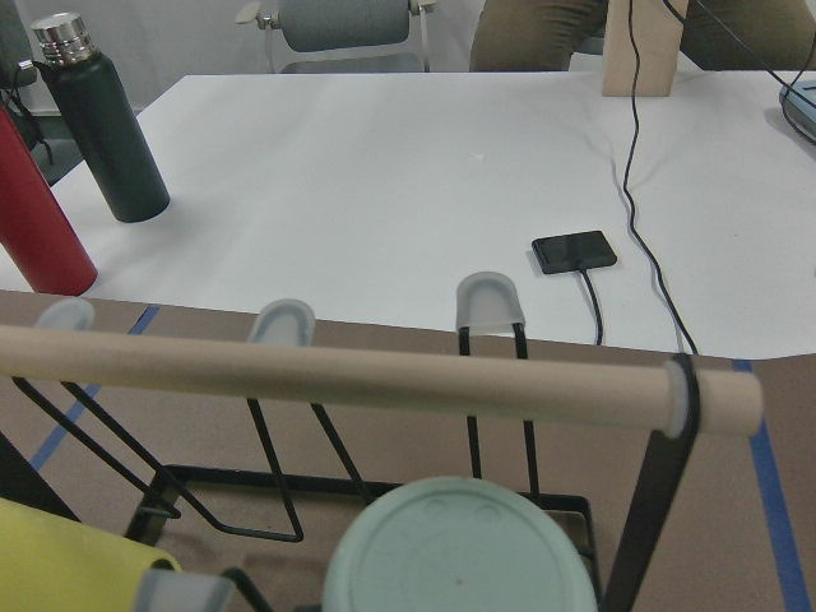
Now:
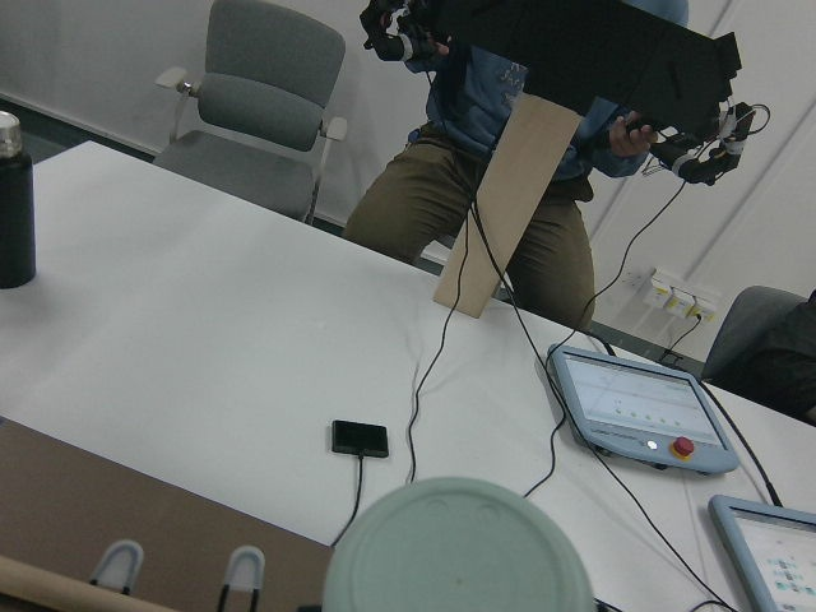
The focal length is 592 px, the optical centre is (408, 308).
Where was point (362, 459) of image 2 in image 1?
[585, 272]
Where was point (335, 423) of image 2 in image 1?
[537, 243]
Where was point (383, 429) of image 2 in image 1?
[598, 233]
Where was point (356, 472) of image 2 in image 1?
[583, 287]
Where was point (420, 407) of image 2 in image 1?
[635, 201]
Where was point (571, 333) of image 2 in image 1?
[801, 72]
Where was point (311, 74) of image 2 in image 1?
out of view
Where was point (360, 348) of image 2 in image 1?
[535, 165]
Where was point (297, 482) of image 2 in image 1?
hidden
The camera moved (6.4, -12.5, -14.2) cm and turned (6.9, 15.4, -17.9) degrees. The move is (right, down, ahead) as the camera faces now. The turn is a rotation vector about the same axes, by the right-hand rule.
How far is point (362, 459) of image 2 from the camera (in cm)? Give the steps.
Same point in image 1: (585, 272)
Lens distortion: small
Without the rotation = (585, 272) rotated by (-6.9, -15.4, 17.9) degrees = (415, 373)
Parallax in y = 373 - 459 = -86 px
Pixels from centre = 373 - 308 = 65 px
Depth = (focal length × move down - pixels from centre × move ahead) / parallax = (592 × (-12.5) - 65 × (-14.2)) / (-86) = (-7400 - (-923)) / (-86) = -6477 / (-86) = 75.3 cm
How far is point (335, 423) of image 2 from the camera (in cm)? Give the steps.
Same point in image 1: (537, 243)
Lens distortion: small
Without the rotation = (537, 243) rotated by (-6.9, -15.4, 17.9) degrees = (380, 332)
Parallax in y = 332 - 423 = -91 px
Pixels from centre = 332 - 308 = 24 px
Depth = (focal length × move down - pixels from centre × move ahead) / parallax = (592 × (-12.5) - 24 × (-14.2)) / (-91) = (-7400 - (-340.8)) / (-91) = -7059.2 / (-91) = 77.6 cm
